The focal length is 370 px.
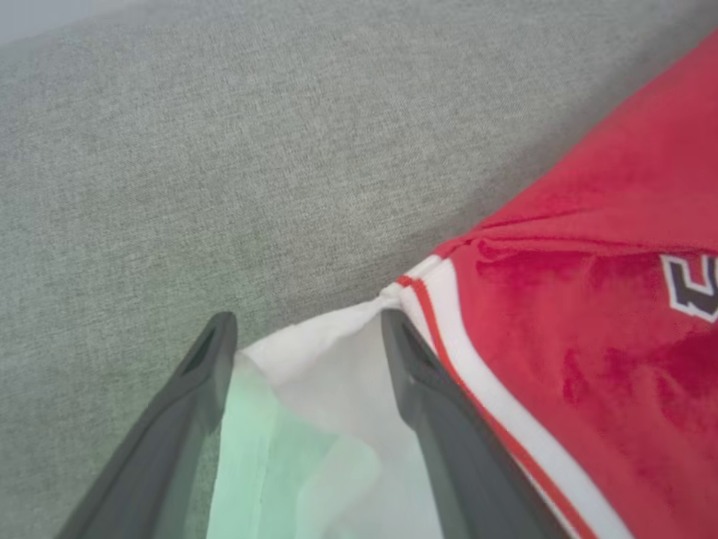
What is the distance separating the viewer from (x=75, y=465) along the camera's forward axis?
0.358ft

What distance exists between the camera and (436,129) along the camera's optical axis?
0.161 meters

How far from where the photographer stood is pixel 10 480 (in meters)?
0.105

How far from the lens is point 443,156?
0.515 feet

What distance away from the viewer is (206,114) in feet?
0.507

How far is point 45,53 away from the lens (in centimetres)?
16.5

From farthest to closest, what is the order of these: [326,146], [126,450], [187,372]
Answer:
1. [326,146]
2. [187,372]
3. [126,450]

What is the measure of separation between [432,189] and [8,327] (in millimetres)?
172

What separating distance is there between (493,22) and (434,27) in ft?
0.099

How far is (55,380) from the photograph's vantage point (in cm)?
11.6

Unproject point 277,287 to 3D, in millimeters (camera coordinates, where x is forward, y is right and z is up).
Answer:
(133, -30, -7)

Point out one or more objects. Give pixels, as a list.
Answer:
- white sleeve cloth (330, 388)

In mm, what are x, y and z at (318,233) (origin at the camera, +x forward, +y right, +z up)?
(141, -16, 14)

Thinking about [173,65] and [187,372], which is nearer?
[187,372]

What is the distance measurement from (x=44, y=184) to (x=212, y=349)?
122 mm

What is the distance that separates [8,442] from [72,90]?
0.153 m

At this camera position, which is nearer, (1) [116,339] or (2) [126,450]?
(2) [126,450]

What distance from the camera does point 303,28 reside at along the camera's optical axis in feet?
0.586
